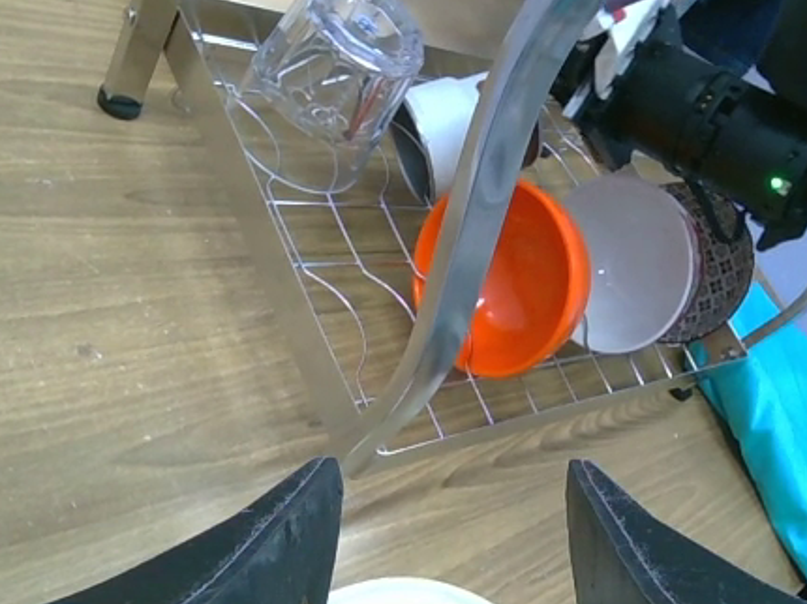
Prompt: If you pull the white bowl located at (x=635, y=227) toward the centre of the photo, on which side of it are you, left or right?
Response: left

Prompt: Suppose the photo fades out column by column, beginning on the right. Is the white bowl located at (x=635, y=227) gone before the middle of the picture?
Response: yes

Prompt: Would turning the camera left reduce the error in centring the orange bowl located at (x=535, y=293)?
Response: no

